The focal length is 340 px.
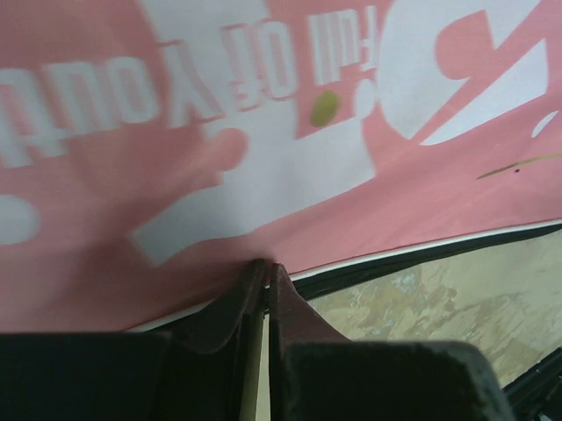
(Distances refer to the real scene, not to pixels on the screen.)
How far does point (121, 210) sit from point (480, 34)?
17.3 cm

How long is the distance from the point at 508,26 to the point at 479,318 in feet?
0.749

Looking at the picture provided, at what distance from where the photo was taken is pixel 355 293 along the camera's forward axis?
7.69 inches

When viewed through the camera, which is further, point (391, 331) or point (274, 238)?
point (391, 331)

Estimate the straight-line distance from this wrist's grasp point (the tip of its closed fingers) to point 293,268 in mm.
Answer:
17

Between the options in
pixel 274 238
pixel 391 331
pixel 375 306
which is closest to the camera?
pixel 274 238

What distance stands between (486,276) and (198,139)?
251 millimetres

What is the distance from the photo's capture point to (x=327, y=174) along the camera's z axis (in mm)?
148

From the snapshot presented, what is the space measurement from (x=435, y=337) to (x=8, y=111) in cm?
28.6

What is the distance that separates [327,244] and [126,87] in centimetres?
10.8

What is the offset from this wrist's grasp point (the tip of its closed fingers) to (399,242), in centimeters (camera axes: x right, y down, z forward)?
(7.1, -0.8, 4.4)

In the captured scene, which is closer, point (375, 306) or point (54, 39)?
point (54, 39)

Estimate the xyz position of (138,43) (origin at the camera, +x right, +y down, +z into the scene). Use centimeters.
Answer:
(-4.4, -5.0, 10.0)

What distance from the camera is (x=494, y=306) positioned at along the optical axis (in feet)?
0.975

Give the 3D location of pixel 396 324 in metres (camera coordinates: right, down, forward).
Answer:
(0.074, 0.075, 0.230)

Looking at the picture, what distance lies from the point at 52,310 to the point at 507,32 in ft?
0.750

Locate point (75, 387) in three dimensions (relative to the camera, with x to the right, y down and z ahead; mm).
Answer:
(-21, 17, 33)

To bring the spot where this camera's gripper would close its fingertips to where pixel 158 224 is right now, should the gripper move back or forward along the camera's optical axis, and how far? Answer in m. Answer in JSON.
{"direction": "back", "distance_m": 0.024}

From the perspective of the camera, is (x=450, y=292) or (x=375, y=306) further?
(x=450, y=292)

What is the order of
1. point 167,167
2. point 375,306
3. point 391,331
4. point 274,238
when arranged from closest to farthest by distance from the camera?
point 167,167 → point 274,238 → point 375,306 → point 391,331

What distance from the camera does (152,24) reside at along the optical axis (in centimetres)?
9.9

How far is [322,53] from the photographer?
12.7 centimetres

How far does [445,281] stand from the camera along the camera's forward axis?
239 millimetres

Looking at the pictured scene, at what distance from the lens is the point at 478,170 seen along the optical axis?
0.199 m

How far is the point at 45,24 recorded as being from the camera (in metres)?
0.088

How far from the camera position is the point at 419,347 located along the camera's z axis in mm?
33

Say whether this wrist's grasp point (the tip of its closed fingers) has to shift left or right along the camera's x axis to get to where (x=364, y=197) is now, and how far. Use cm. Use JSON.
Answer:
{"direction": "right", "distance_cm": 4.6}
